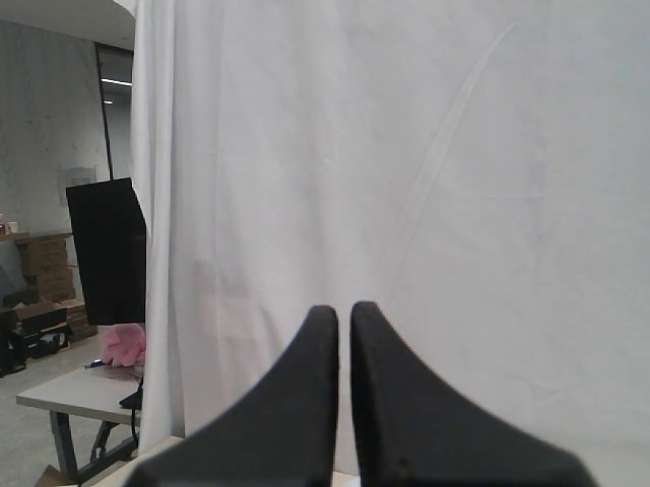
Input: Say the depth of the spot at (463, 49). [millimeters] Number only.
Output: 678
Input: Where in the image can you see a white curtain? Answer "null" if you can't see it.
Output: (407, 151)
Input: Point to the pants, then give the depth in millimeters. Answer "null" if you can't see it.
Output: null
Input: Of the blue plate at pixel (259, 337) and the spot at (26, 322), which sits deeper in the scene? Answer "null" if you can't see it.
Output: null
